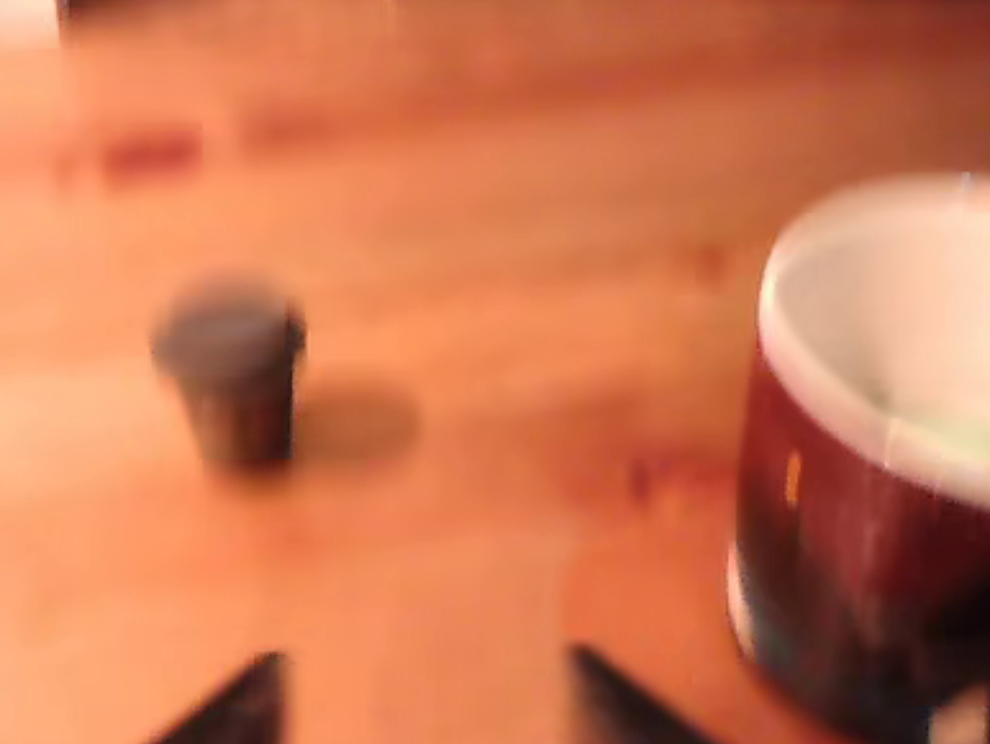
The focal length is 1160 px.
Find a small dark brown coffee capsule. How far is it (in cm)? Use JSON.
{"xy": [229, 373], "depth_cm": 25.6}
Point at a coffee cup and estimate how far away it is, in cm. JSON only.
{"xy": [970, 496], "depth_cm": 17.1}
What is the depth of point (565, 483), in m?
0.28
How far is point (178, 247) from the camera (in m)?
0.36
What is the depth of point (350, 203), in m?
0.38
